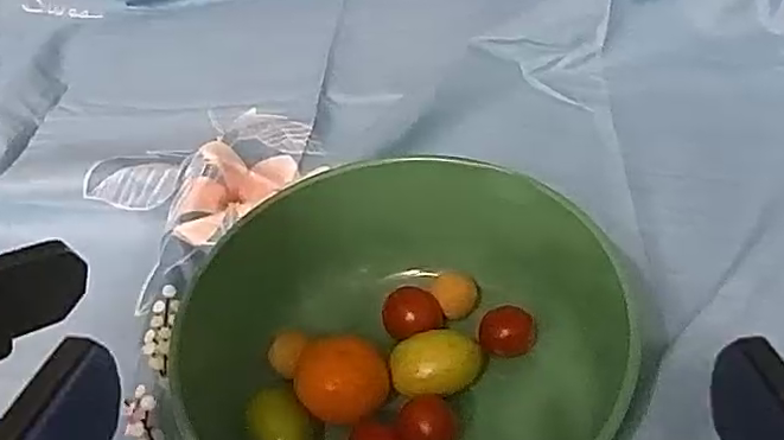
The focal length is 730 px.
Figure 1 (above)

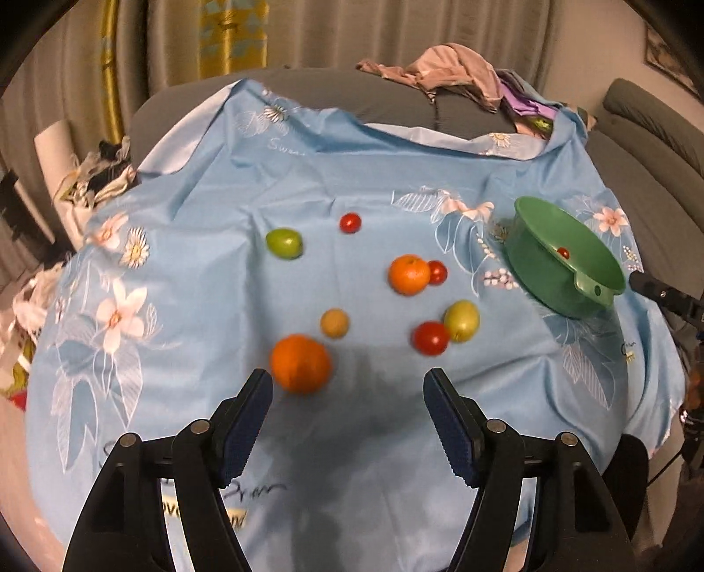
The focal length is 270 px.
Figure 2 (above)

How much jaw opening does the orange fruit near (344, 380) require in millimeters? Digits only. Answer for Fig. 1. 47
